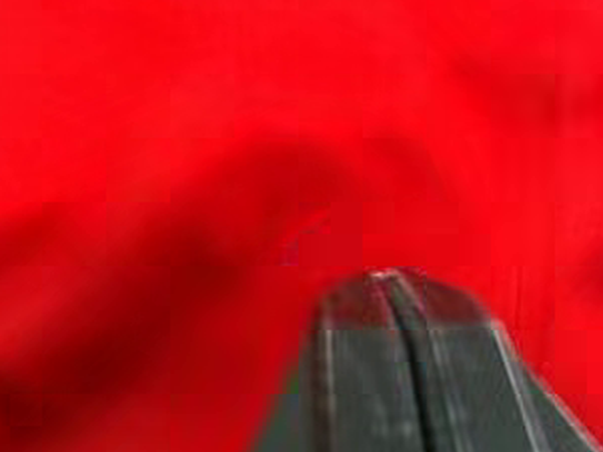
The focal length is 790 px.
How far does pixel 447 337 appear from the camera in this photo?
0.235 feet

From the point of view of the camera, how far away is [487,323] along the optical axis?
2.94 inches

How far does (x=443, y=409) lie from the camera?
0.065 metres

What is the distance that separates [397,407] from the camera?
6.5 cm

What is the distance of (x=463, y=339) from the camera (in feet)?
0.235

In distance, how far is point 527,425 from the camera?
6.4 cm

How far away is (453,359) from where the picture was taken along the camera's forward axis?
6.9 cm

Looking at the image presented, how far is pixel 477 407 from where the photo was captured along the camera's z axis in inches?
2.57
